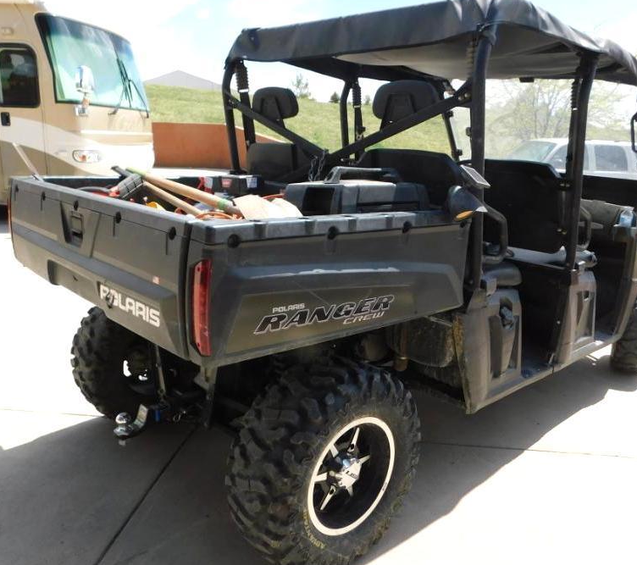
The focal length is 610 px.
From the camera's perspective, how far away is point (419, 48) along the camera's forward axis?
3.13 meters

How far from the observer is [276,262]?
1939 millimetres

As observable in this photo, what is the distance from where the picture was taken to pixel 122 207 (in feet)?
7.02

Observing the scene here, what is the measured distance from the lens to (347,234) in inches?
82.9

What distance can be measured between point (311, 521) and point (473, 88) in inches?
73.1

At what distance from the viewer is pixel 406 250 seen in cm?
232

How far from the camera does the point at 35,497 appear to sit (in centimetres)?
285

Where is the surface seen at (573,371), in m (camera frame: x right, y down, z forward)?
(1.95, 0.68, 4.55)

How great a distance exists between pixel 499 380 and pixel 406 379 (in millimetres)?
476

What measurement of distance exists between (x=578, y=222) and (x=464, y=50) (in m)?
1.11

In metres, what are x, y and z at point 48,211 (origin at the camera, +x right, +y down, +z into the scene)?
(-1.16, -0.31, 2.65)

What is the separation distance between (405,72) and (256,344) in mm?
2808

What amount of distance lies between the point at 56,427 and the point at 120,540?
1.16 m

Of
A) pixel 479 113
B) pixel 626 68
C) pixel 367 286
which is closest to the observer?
pixel 367 286

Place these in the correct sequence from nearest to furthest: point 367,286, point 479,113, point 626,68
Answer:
point 367,286 → point 479,113 → point 626,68

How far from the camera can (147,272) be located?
2004 millimetres

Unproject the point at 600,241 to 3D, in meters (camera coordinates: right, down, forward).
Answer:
(1.97, -0.28, 4.17)

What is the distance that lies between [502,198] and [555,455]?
5.25ft

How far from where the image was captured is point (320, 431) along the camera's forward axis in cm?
220

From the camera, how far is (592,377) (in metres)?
4.44

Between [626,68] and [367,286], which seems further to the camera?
[626,68]

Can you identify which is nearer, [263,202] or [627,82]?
[263,202]

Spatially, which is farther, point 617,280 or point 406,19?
point 617,280
